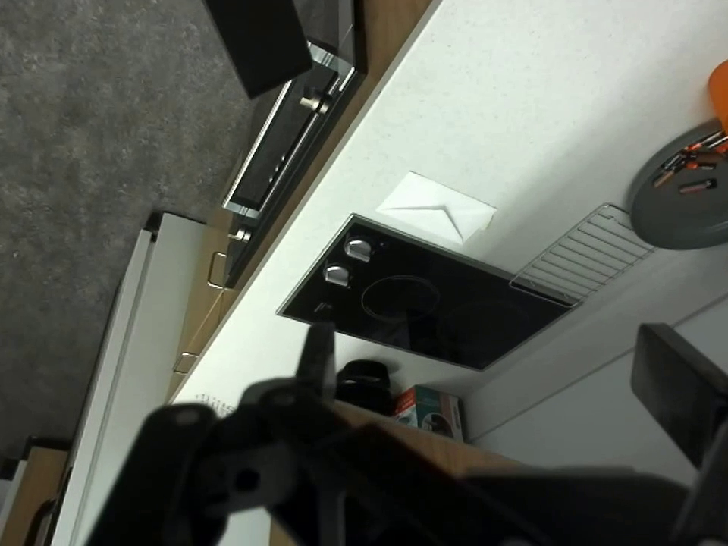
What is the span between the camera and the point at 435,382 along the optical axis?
51.19 inches

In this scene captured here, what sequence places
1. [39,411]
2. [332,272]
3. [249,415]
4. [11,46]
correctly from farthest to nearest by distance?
[39,411] → [11,46] → [332,272] → [249,415]

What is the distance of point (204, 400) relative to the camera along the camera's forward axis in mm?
1341

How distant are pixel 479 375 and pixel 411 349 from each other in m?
0.219

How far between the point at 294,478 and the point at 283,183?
98.0 cm

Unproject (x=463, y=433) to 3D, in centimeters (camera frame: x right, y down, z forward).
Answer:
(24.0, 38.5, 133.1)

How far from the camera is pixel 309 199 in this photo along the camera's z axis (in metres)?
0.838

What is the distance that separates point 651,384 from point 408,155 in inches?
25.91

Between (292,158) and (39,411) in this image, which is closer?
(292,158)

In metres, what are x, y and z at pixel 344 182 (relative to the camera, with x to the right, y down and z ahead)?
(-0.028, -0.132, 0.811)

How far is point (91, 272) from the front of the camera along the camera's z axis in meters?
2.363

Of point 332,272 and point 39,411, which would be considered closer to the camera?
point 332,272

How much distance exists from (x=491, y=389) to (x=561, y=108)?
779 mm

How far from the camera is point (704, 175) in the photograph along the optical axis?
792 millimetres

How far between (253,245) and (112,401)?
0.808 meters

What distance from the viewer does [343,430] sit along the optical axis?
0.099 m

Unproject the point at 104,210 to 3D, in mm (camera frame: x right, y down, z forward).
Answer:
(-967, -234, 2090)

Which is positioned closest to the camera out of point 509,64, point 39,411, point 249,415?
point 249,415

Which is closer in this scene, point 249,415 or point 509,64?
point 249,415

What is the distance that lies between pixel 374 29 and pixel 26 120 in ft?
4.668

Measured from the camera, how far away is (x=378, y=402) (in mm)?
1228

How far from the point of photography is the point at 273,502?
0.117 m

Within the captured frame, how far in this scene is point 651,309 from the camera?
1.029m
